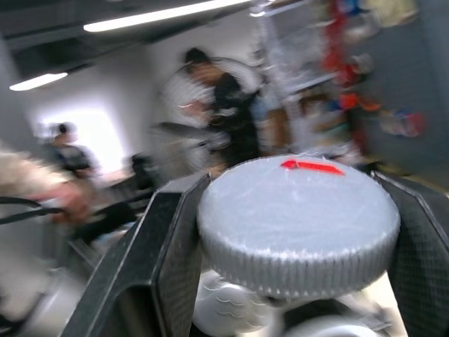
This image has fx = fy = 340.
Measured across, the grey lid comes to 4.5 centimetres.
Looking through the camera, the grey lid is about 7.6 centimetres away.
